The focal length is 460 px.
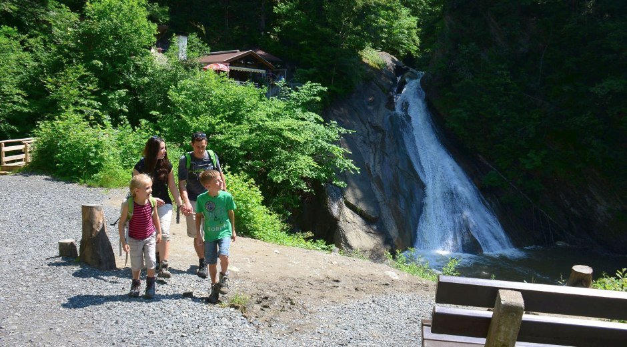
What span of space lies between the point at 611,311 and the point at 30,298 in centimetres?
544

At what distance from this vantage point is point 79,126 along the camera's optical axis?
44.8 ft

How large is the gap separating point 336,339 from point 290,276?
2.32 metres

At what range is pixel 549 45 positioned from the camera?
21891 mm

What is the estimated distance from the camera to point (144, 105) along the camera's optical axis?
18.7 metres

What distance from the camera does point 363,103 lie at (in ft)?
75.2

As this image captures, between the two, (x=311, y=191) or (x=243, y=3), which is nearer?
(x=311, y=191)

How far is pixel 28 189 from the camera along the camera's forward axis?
11.5 meters

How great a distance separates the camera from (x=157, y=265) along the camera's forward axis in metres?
5.96

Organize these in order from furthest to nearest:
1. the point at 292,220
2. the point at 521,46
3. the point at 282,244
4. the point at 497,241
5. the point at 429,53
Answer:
the point at 429,53 → the point at 521,46 → the point at 497,241 → the point at 292,220 → the point at 282,244

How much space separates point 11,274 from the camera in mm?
5734

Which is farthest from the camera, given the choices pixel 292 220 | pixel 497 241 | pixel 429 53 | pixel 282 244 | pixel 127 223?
pixel 429 53

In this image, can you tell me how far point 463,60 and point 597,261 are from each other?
11.7 meters

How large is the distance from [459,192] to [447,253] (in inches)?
145

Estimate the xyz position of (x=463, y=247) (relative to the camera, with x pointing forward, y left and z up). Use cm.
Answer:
(1750, -571, -281)

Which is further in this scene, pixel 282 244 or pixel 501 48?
pixel 501 48

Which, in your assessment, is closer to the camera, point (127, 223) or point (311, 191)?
point (127, 223)

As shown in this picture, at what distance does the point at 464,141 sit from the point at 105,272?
63.2 ft

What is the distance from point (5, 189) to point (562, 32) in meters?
22.5

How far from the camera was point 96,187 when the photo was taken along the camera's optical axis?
40.1ft

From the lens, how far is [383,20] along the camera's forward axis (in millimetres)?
22188

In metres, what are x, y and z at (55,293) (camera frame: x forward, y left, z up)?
(5.19, 2.92, -1.36)

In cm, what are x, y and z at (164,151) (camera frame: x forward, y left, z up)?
(578, 188, 28)
